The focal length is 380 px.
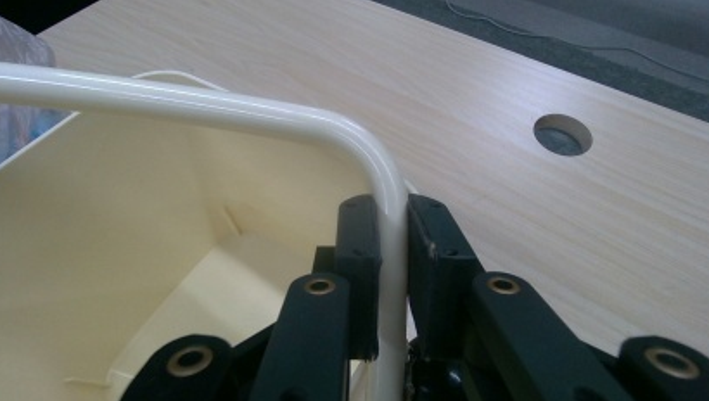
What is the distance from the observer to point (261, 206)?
249 mm

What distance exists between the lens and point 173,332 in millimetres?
250

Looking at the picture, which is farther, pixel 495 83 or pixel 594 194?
pixel 495 83

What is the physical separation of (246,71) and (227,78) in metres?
0.021

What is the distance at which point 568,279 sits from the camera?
0.261m

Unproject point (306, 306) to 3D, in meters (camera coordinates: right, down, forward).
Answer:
(-0.008, 0.018, 0.064)

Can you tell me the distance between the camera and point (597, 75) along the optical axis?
131.4cm

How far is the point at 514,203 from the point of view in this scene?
0.967 feet

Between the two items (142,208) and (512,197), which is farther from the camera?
(512,197)

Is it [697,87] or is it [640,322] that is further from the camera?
[697,87]

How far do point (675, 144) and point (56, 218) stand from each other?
0.448 m

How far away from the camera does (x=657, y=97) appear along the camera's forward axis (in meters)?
1.253

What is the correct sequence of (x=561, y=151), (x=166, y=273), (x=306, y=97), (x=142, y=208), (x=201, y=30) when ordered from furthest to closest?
(x=201, y=30) > (x=306, y=97) > (x=561, y=151) > (x=166, y=273) > (x=142, y=208)

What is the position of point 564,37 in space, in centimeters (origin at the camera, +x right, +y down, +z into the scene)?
(80.5, -62.7, 143.0)

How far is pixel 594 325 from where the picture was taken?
24.4cm

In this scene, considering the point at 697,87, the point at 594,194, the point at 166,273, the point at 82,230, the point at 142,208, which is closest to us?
the point at 82,230

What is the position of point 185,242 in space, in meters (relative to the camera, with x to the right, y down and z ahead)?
(-0.118, 0.030, 0.261)

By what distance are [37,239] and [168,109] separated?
0.123m

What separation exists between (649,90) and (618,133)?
126.1 cm

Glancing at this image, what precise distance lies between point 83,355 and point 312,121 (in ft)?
0.725

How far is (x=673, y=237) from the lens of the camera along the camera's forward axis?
276mm

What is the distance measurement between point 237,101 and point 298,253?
169 millimetres

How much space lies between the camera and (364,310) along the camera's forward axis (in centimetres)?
7.7
